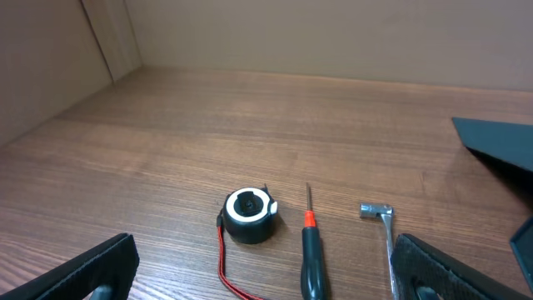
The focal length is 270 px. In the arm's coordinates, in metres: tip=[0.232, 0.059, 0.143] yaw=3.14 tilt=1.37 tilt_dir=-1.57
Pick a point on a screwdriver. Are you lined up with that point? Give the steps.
Screwdriver: pixel (313, 287)
Going straight down, the gripper lands: below the picture
Gap right in the picture ≈ 0.033 m
Gap up in the picture ≈ 0.050 m
Picture right, in the arm's axes = (cos(yaw), sin(yaw)) = (cos(3.14), sin(3.14)) = (-1.000, 0.002)
Picture up, in the arm's axes = (-sin(yaw), cos(yaw)) = (-0.002, -1.000)
Move = gap right × picture right + gap up × picture up = 0.033 × (-1.000, 0.002) + 0.050 × (-0.002, -1.000) = (-0.033, -0.050) m
New position = tip + move = (0.232, 0.059) + (-0.033, -0.050) = (0.199, 0.009) m
Length of the move = √((-0.033)² + (-0.050)²) = 0.060 m
Lined up (within 0.02 m)? 0.060 ≥ 0.02, so no
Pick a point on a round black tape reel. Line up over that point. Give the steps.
Round black tape reel: pixel (251, 207)
Going straight down, the gripper lands: below the picture
Gap right in the picture ≈ -0.020 m
Gap up in the picture ≈ 0.127 m
Picture right, in the arm's axes = (cos(yaw), sin(yaw)) = (cos(3.14), sin(3.14)) = (-1.000, 0.002)
Picture up, in the arm's axes = (-sin(yaw), cos(yaw)) = (-0.002, -1.000)
Move = gap right × picture right + gap up × picture up = -0.020 × (-1.000, 0.002) + 0.127 × (-0.002, -1.000) = (0.020, -0.127) m
New position = tip + move = (0.232, 0.059) + (0.020, -0.127) = (0.252, -0.068) m
Length of the move = √(0.020² + (-0.127)²) = 0.129 m
Lined up to begin with (within 0.02 m)? 0.129 ≥ 0.02, so no
